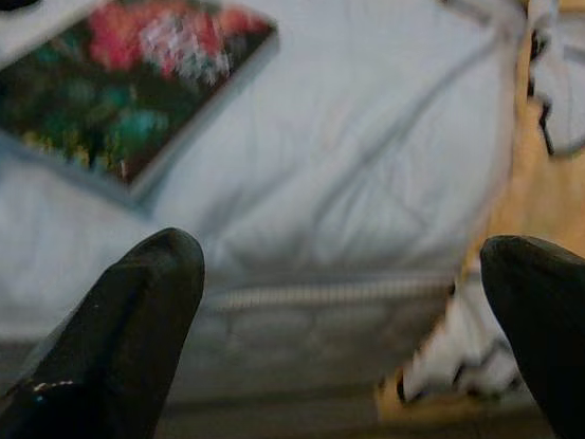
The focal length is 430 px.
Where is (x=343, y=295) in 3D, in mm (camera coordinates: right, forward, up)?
(41, 347, -62)

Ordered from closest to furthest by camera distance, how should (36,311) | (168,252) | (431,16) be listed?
1. (168,252)
2. (36,311)
3. (431,16)

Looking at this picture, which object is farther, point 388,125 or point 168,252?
point 388,125

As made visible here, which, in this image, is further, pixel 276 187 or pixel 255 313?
pixel 255 313

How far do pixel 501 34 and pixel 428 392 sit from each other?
1.047 ft

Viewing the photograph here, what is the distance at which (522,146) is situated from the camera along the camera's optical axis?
314 millimetres

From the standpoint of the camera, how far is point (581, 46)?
13.50 inches

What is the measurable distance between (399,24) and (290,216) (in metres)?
0.223

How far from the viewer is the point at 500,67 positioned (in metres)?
0.356

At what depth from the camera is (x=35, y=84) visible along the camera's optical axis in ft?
1.007

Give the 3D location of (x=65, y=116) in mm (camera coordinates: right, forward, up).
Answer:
(-153, 292, 69)

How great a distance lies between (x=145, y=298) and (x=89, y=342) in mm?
11

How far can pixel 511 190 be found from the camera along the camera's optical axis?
31.1 centimetres

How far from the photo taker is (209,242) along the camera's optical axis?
294mm

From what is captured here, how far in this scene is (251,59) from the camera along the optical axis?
337mm

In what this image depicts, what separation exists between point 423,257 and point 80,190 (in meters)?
0.248

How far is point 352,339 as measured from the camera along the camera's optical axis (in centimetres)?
40.7

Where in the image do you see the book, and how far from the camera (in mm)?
[120,76], 316 mm
